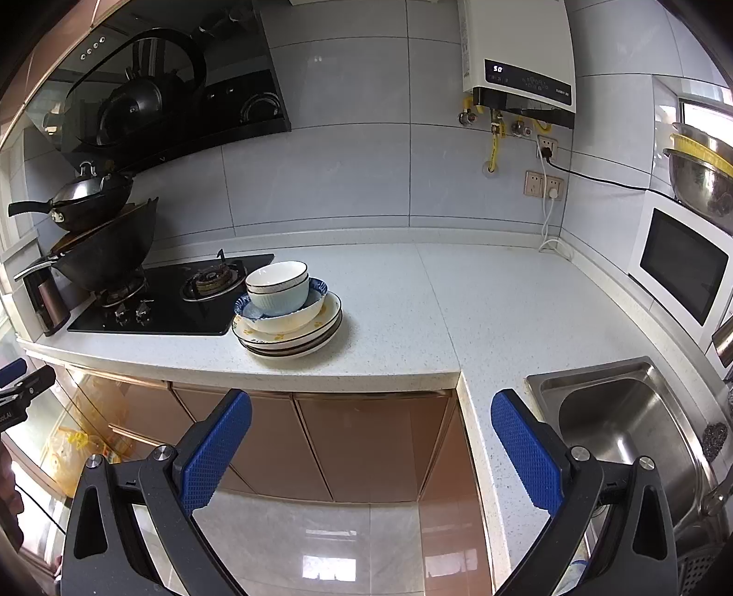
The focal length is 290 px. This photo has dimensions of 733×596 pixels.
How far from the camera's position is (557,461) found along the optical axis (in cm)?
5.8

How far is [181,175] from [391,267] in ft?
2.64

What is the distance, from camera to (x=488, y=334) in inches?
20.07

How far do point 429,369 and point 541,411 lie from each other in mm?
196

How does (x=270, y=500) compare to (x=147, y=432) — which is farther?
(x=270, y=500)

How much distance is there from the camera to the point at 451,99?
2.230ft

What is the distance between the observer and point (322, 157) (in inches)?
30.98

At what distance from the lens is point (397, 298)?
634mm

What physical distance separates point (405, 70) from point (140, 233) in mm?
924

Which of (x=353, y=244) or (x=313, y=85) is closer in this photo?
(x=313, y=85)

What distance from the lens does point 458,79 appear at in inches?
25.17

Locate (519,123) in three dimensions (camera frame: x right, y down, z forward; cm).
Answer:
(47.6, -55.4, 67.2)

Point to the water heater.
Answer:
[519, 49]

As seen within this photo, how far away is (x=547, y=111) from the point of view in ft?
1.85

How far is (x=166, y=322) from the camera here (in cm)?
56.6

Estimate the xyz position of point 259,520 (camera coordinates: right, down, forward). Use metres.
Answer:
(-0.425, 0.868, 0.807)

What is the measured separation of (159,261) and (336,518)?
123.8 centimetres
